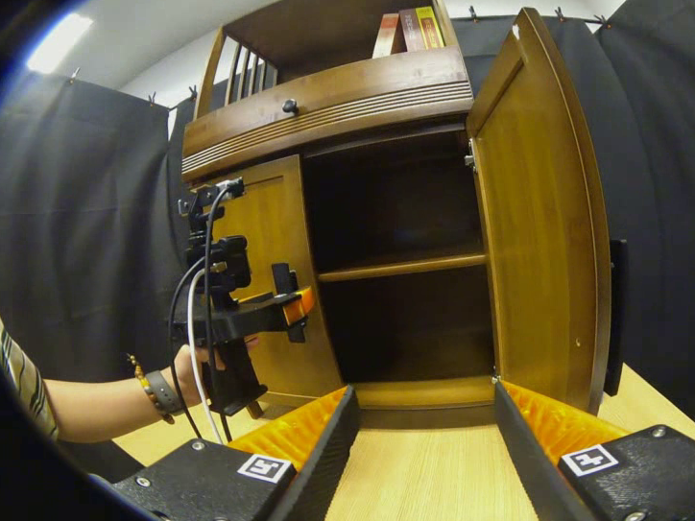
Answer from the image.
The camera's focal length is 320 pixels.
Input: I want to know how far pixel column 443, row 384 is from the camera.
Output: 53.3 centimetres
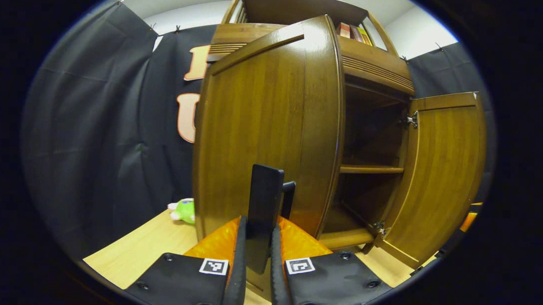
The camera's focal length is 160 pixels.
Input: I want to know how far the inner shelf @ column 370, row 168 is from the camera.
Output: 34.3 centimetres
